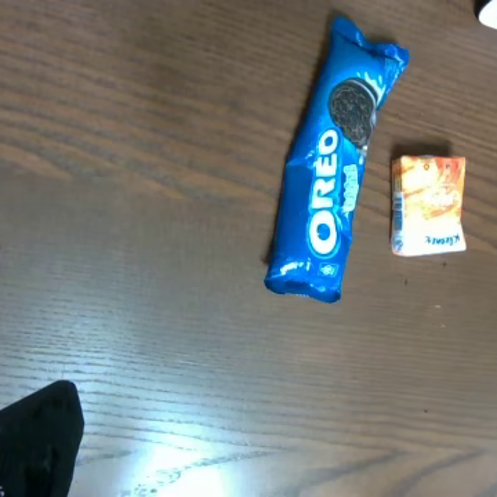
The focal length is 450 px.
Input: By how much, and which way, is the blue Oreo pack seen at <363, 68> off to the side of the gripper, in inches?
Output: 2 inches to the right.
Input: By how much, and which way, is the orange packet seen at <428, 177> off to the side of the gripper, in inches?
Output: 4 inches to the right.
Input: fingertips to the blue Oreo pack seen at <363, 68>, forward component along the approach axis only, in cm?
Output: 26 centimeters.
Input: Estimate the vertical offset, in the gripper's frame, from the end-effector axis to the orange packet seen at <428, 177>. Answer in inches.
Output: 1 inch down.
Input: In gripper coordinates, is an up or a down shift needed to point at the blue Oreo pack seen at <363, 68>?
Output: Up.
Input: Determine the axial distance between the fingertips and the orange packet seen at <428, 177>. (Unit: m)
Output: 0.25 meters.
